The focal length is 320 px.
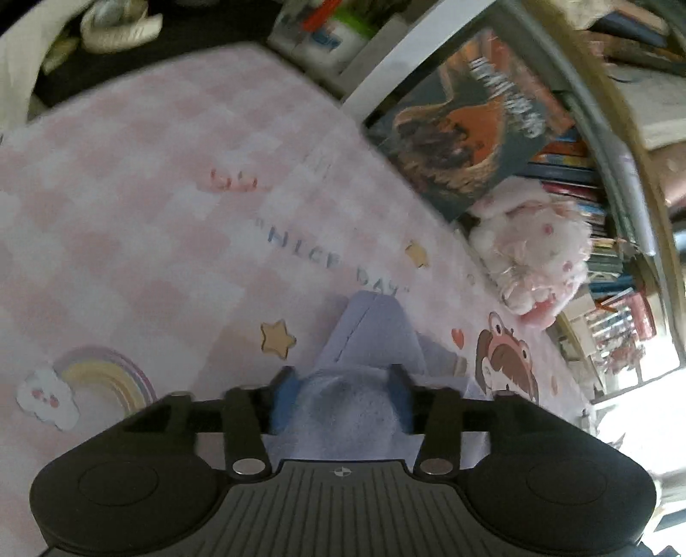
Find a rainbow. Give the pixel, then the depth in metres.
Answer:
(103, 381), 0.126 metres

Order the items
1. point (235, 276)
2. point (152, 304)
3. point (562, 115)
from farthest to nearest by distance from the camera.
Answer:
point (562, 115) > point (235, 276) > point (152, 304)

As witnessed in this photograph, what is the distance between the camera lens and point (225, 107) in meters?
0.258

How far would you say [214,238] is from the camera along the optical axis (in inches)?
7.95

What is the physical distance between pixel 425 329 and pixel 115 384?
0.262m

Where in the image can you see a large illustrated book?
(467,124)

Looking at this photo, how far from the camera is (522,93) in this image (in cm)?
29.6

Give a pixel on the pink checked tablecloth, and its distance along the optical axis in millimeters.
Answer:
(129, 206), 169 millimeters

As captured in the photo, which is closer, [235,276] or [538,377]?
[235,276]

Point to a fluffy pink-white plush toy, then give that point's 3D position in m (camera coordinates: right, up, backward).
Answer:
(532,253), at (0.263, 0.059, -0.389)

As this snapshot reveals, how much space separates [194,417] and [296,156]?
0.270m

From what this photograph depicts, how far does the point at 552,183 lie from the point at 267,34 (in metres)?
0.523

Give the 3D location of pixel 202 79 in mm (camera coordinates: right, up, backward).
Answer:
(-148, 225, -253)

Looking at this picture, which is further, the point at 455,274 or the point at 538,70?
the point at 538,70

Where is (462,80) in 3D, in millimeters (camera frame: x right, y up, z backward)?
(148, 270, -315)

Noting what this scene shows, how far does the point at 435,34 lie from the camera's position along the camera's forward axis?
0.284 meters

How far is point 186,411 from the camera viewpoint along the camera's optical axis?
8.2 centimetres

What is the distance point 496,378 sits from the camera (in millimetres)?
354

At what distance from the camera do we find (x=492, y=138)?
337 mm

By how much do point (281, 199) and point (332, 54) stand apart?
32.3 cm

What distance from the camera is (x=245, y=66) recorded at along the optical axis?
30.6cm

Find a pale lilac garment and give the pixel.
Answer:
[373,343]
